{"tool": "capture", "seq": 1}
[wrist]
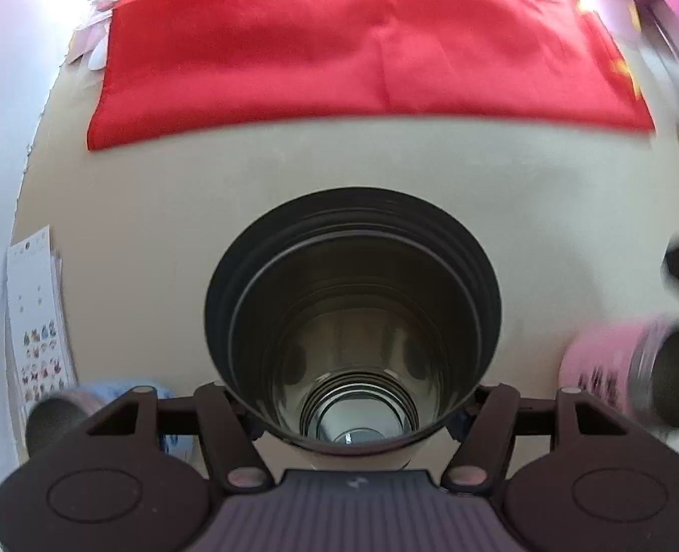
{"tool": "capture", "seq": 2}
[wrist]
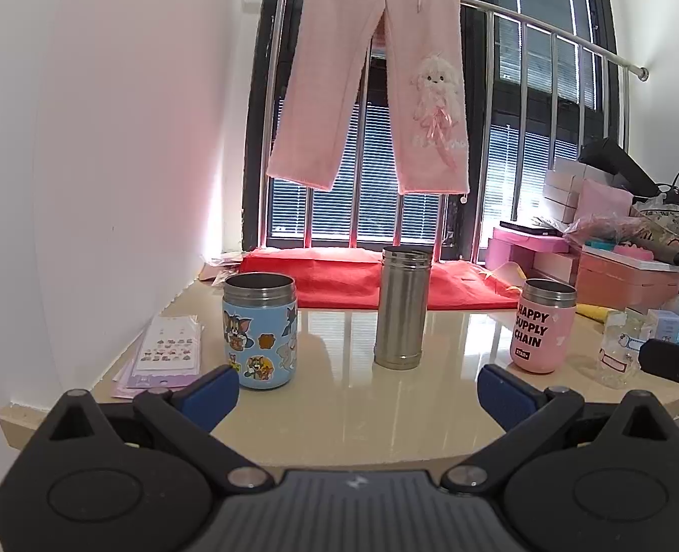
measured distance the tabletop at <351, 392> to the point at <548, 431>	0.351 m
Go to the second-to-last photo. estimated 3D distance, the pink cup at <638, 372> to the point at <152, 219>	0.378 m
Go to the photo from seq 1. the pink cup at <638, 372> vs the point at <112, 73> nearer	The pink cup at <638, 372>
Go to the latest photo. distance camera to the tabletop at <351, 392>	0.407 m
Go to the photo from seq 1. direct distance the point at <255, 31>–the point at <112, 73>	0.163 m
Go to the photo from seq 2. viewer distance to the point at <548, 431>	0.071 m
